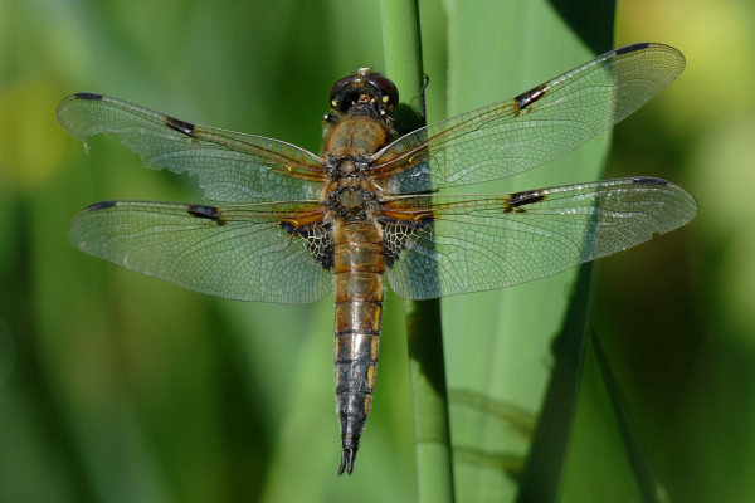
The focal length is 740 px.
What length does the dragonfly have?
Answer:
approximately 7.0 cm
